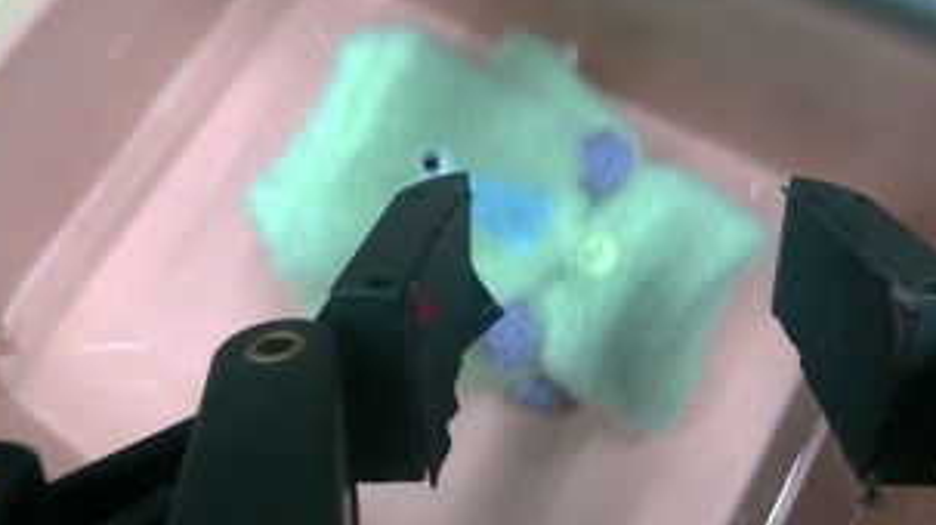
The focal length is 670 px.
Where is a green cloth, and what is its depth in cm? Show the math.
Position in the image: (616, 260)
Endpoints: (310, 121), (714, 314)
Apparent size = √((714 − 310)² + (314 − 121)²) = 448 px
Physical size ≈ 10.9 cm
Distance from the camera = focal length × physical size ÷ apparent size = 670 × 10.9 ÷ 448 = 16.3 cm
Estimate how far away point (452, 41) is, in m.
0.224
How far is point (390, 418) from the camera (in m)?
0.075
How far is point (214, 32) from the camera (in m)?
0.236
